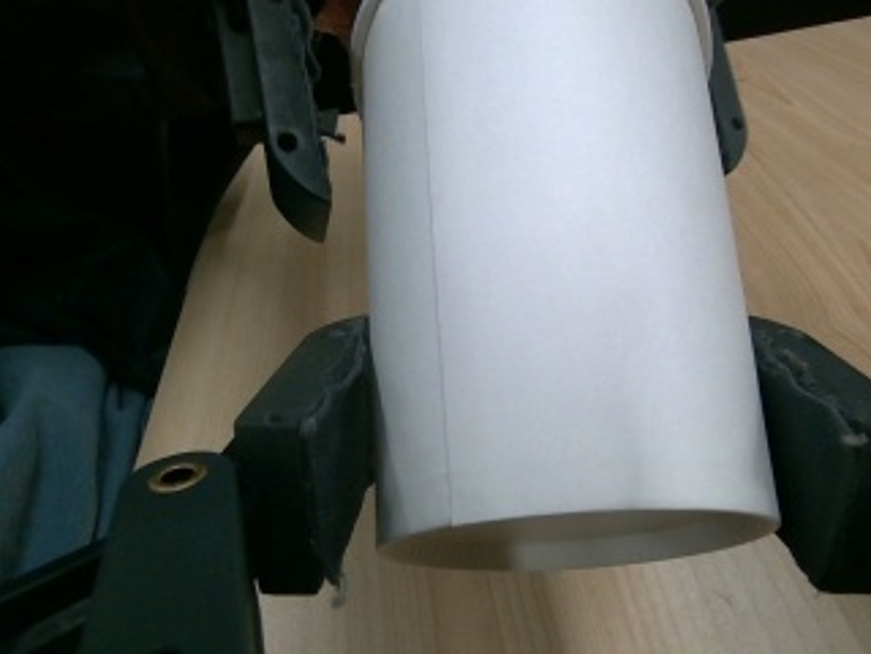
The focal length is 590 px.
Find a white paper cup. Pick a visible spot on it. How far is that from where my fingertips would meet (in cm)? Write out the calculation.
Where the fingertips would meet: pixel (548, 361), depth ≈ 11.2 cm
White paper cup: pixel (572, 445), depth ≈ 6.7 cm
Forward = object depth − fingertip depth = 6.7 − 11.2 = -4.5 cm
Right of the fingertips ≈ -0.1 cm
Down from the fingertips ≈ 0.7 cm
Total distance = √(forward² + right² + down²) = √((-4.5)² + (-0.1)² + 0.7²) = 4.6 cm
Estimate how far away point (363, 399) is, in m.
0.081
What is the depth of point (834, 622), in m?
0.174
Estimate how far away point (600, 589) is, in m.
0.189
